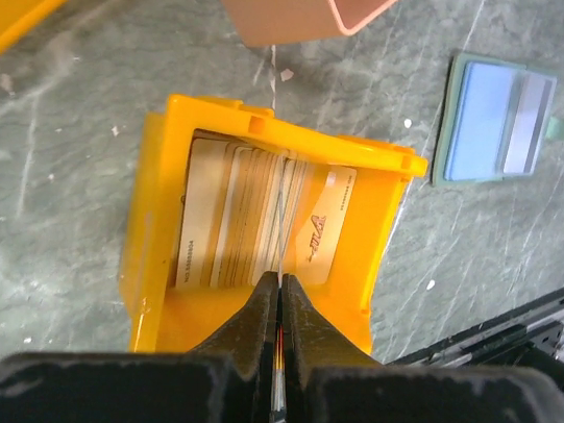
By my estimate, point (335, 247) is 28.7 cm from the camera.
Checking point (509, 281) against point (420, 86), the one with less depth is point (420, 86).
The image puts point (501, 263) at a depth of 43.9 cm.
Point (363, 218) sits 27.7 cm from the camera.
